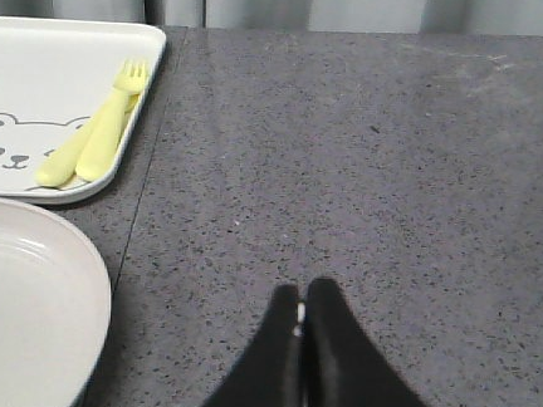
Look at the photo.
- Compute the norm of the vector from the surface at x=396, y=106 to the surface at x=392, y=19. Roughly is fine.
- 7 in
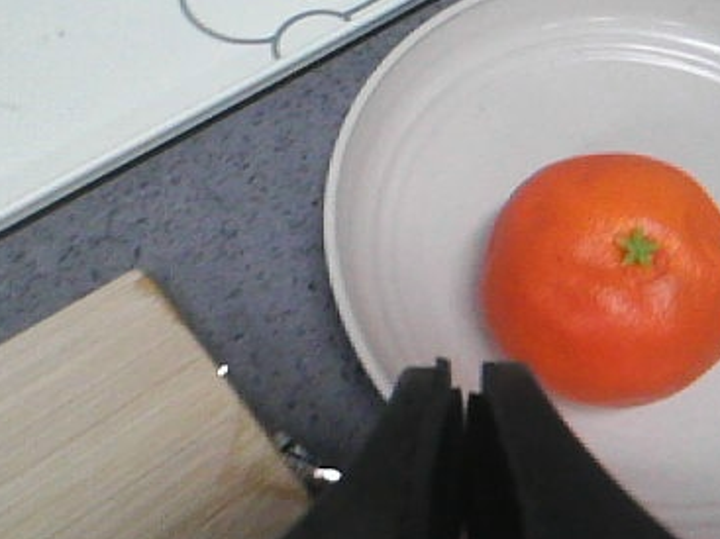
- Compute the norm of the vector from the surface at x=81, y=381 to the surface at x=434, y=391. Roughly is fine.
- 7 in
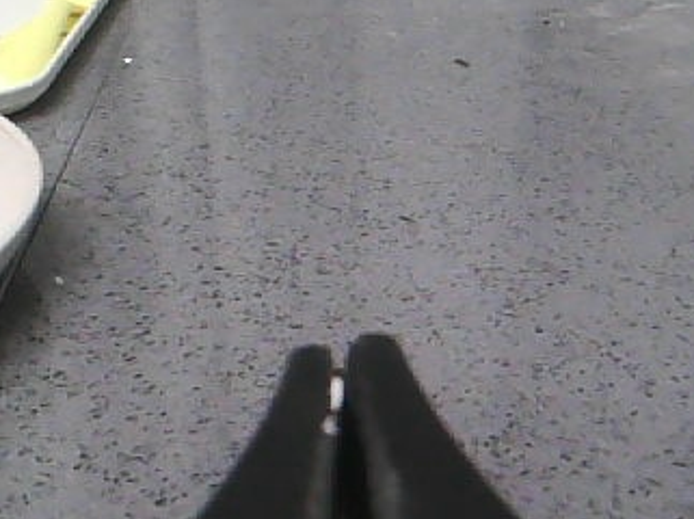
- Compute the norm of the vector from the surface at x=87, y=143 to the surface at x=519, y=200. Roughly is fine.
- 7 in
